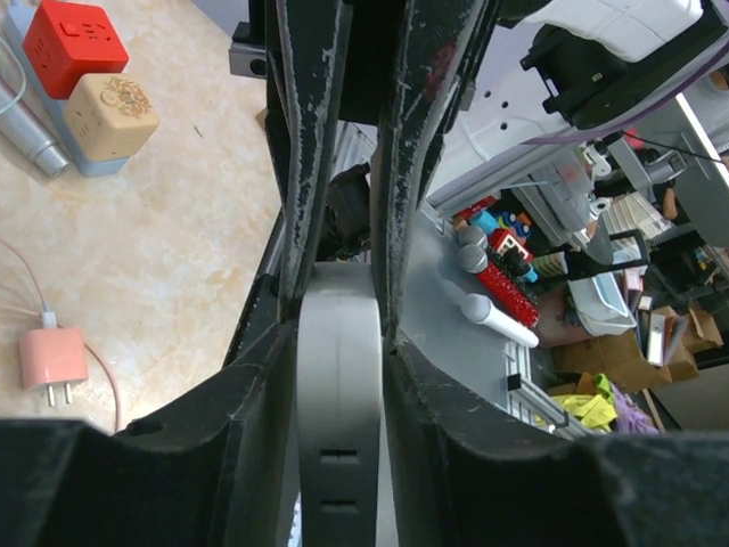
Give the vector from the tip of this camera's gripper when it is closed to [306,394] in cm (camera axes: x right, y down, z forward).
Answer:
(-0.2, 0.4, -5.5)

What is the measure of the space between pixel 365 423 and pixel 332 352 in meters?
0.015

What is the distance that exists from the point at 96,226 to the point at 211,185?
0.156 m

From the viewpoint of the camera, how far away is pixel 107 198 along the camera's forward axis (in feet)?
1.543

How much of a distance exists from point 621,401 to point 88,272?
267.4cm

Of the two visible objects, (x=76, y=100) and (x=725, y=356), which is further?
(x=725, y=356)

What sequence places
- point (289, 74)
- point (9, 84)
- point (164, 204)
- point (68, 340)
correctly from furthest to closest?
point (164, 204), point (9, 84), point (68, 340), point (289, 74)

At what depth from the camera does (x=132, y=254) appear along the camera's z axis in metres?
0.468

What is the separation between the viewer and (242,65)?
163mm

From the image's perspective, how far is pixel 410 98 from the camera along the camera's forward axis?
111 millimetres

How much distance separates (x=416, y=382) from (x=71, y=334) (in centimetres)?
36.6

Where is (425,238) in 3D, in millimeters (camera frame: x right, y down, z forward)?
(106, -61, 879)

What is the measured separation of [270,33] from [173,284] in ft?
1.305

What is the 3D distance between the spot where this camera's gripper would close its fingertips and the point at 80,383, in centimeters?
33.0

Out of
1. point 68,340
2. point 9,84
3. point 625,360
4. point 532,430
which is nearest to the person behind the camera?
point 532,430

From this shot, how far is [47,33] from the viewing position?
406 millimetres

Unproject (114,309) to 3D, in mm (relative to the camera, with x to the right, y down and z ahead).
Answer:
(-228, 33, 433)

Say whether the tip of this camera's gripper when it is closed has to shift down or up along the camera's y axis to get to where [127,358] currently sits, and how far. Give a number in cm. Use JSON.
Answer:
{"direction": "down", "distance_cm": 5.6}

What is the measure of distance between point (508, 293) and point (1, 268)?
2.634ft

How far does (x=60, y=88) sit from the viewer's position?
428 mm

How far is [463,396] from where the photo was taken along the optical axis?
0.092 m

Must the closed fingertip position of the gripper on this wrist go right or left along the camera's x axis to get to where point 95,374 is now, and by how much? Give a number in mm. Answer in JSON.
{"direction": "left", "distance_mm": 218}

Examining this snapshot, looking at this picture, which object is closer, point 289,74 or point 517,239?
point 289,74

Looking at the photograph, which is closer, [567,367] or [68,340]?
[68,340]

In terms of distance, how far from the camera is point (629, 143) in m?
0.918

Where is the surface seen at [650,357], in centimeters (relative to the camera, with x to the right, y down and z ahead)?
(150.9, 44.3, 268.2)

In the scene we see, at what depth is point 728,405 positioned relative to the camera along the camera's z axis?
11.244 feet
